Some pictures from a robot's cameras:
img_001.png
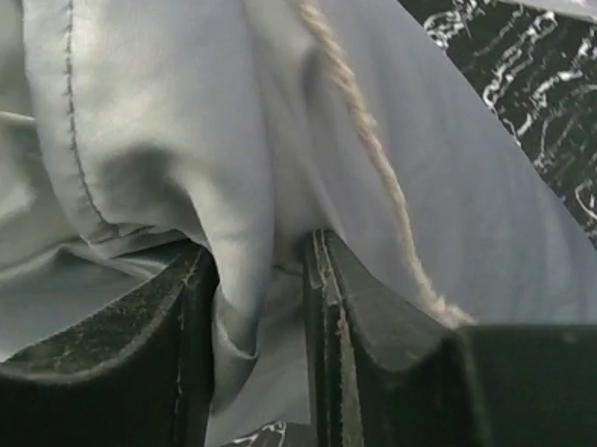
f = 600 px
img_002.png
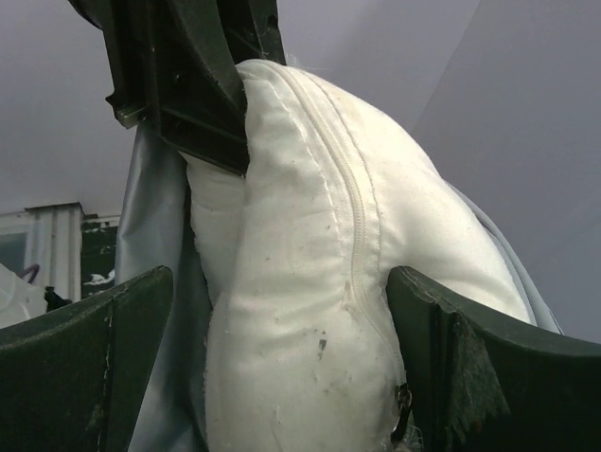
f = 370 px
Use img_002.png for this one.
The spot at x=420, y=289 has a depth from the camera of 11 centimeters.
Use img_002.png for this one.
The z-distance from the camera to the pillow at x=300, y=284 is 13 centimeters.
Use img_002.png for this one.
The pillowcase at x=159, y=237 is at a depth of 22 centimeters.
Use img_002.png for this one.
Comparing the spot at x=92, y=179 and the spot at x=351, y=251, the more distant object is the spot at x=92, y=179.
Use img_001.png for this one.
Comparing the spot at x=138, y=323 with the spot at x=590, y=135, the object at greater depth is the spot at x=590, y=135.
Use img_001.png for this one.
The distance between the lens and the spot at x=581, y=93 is 59 centimeters.
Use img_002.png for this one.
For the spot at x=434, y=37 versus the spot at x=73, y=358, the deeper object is the spot at x=434, y=37.
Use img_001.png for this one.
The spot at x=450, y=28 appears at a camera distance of 71 centimeters.
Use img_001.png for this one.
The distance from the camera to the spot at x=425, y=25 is 73 centimeters.
